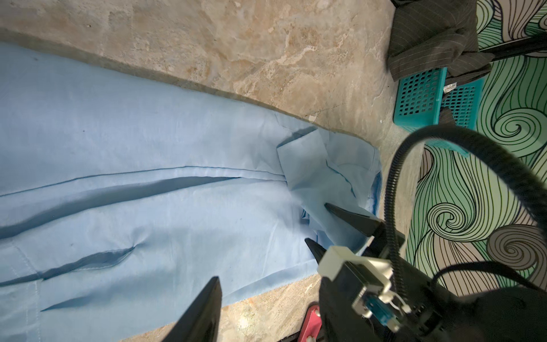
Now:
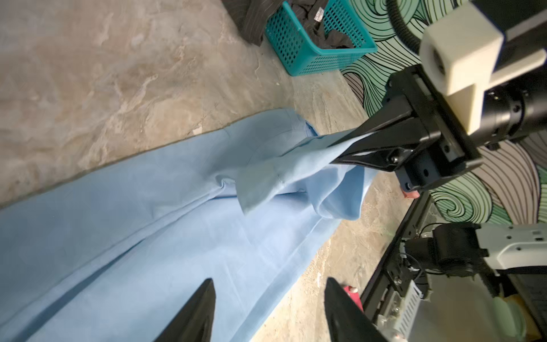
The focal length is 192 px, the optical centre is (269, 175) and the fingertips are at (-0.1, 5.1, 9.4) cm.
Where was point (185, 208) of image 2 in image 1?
[276, 176]
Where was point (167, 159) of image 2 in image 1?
[284, 127]
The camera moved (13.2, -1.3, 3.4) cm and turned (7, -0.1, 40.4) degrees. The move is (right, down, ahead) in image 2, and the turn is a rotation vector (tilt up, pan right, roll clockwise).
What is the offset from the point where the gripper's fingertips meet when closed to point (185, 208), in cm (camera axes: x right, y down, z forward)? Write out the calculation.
Match in image 1: (276, 176)
Lens distortion: small
Corrected for the turn = (276, 176) rotated by (-7, 0.1, -40.4) degrees = (283, 193)
Shift in x = 283 - 185 = 98 px
Pixels from centre = 283 - 269 = 14 px
Depth = (focal length × move right - pixels from centre × move ahead) / shift = (192 × 13.2 - 14 × 3.4) / 98 = (2534.4 - 47.6) / 98 = 2486.8 / 98 = 25.4 cm
Right of the camera ≈ -11.1 cm
Down from the camera ≈ 4.1 cm
Offset = (right, down, depth) - fingertips = (-11.1, 4.1, 25.4) - (-0.1, 5.1, 9.4) = (-11.0, -1.0, 16.0) cm
Would closing now pinch that exact spot? no
